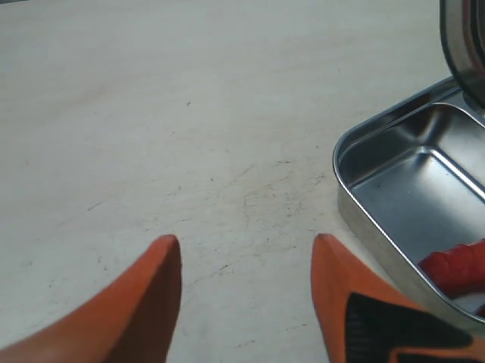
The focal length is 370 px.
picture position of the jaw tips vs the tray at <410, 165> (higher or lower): lower
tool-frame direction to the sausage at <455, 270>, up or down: down
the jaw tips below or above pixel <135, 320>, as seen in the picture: above
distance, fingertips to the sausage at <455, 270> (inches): 7
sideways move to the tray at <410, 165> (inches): right 6
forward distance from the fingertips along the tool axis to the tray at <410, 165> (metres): 0.20
